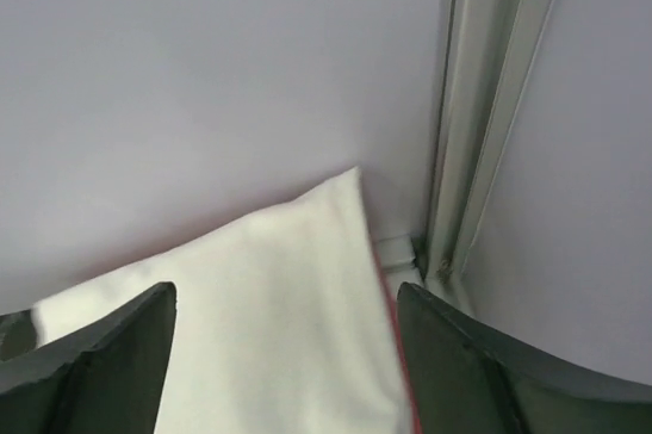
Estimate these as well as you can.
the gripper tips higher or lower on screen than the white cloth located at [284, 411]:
higher
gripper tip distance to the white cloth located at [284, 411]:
16.3 cm
